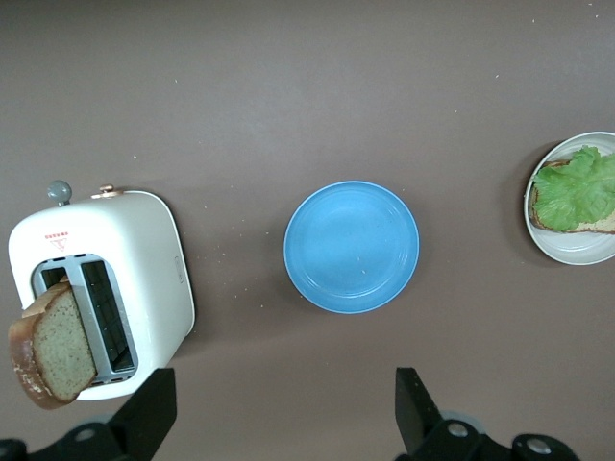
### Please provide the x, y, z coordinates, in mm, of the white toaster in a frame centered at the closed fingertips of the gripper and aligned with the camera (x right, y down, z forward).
-187, -34, 228

